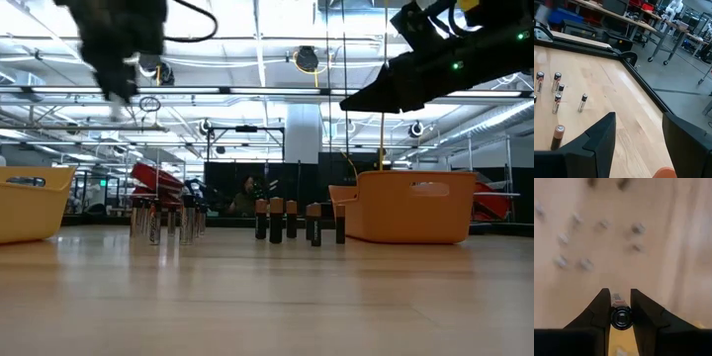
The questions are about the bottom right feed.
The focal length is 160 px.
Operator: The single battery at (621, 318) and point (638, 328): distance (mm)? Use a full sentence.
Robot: From the single battery at (621, 318) to point (638, 328) it is 11mm.
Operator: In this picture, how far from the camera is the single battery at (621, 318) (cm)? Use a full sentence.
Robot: The depth of the single battery at (621, 318) is 9.0cm.
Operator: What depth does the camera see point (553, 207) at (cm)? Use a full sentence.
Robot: The z-distance from the camera to point (553, 207) is 25.5cm.
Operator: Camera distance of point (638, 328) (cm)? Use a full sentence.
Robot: Point (638, 328) is at a depth of 8.5cm.
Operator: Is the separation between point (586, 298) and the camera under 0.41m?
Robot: yes
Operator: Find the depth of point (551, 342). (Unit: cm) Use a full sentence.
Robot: In camera coordinates, point (551, 342) has a depth of 3.3cm.
